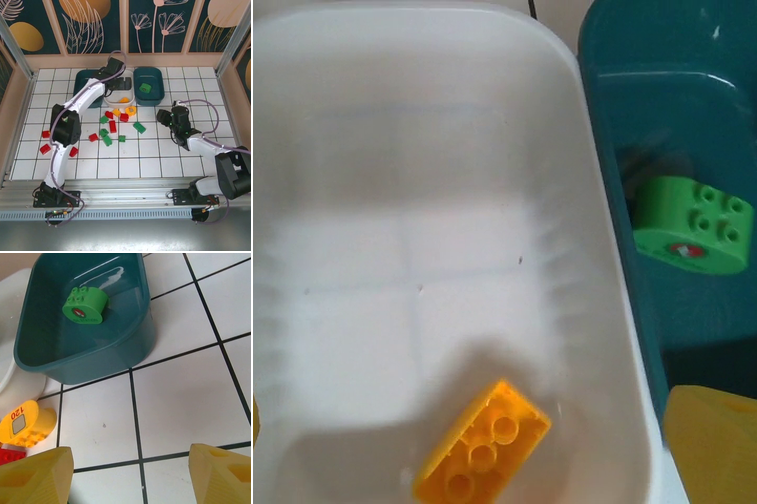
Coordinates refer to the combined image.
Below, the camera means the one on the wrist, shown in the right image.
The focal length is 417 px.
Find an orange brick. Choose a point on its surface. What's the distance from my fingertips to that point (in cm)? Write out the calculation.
Where the fingertips would meet: pixel (460, 405), depth ≈ 9.4 cm
Orange brick: pixel (482, 443), depth ≈ 18.6 cm
Forward = object depth − fingertip depth = 18.6 − 9.4 = 9.2 cm
Right of the fingertips ≈ 1.1 cm
Down from the fingertips ≈ 5.1 cm
Total distance = √(forward² + right² + down²) = √(9.2² + 1.1² + 5.1²) = 10.6 cm
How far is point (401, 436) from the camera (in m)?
0.203
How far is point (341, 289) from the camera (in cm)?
21.4
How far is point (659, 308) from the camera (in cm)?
23.2
